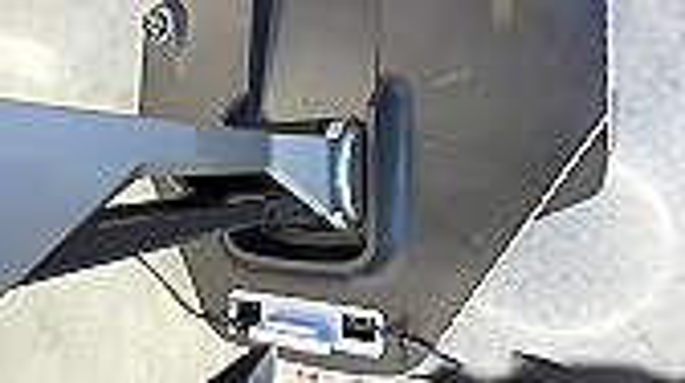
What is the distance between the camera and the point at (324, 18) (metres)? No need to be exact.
~0.52 m

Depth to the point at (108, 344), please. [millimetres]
~1050 mm

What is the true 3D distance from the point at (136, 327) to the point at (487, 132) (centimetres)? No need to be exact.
~104 cm

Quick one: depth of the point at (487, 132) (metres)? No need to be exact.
~0.38 m

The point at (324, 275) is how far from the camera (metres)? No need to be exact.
~0.44 m

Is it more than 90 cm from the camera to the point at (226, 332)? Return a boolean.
False

